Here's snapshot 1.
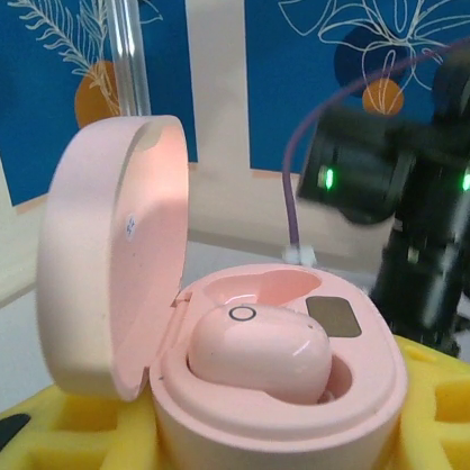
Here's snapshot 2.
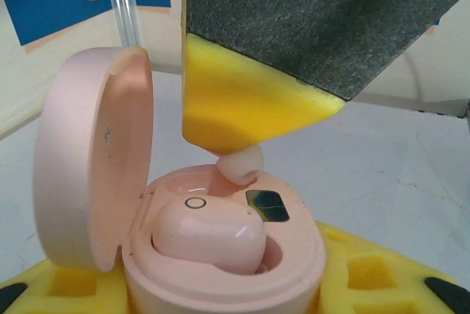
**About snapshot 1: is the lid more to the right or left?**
left

